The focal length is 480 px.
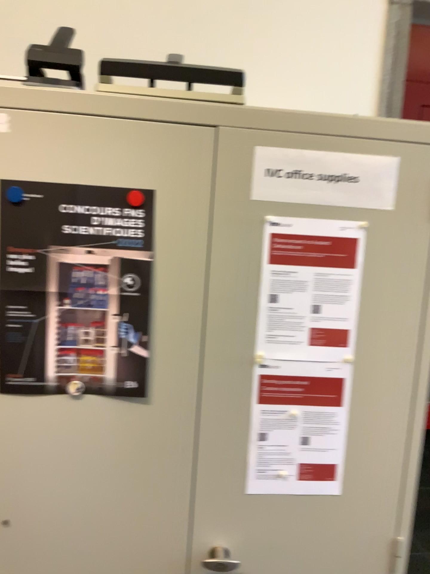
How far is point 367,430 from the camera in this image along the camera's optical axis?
3.42 feet

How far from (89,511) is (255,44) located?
4.33ft

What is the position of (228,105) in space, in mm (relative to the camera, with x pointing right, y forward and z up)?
(29, 961, 350)

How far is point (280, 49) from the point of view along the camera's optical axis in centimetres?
144

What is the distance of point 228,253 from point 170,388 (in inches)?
11.9

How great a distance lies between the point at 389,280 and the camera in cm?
101

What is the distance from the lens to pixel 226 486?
1030 millimetres

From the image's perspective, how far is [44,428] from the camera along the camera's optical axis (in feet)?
3.22

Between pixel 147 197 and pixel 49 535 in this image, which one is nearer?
pixel 147 197

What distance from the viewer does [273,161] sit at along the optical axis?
0.96 metres

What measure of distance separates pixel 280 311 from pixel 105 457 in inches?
18.6

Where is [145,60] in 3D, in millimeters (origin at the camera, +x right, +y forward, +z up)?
(-197, 1382, 632)

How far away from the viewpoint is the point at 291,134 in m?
0.96

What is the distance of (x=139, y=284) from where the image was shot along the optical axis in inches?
37.7

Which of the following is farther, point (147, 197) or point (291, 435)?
point (291, 435)

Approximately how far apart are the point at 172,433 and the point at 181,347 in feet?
0.60

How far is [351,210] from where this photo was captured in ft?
3.23

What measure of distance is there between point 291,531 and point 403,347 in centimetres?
47

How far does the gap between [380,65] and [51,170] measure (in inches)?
43.1

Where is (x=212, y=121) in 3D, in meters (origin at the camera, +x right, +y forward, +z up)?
(0.00, 0.94, 0.31)

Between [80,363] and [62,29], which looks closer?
[80,363]
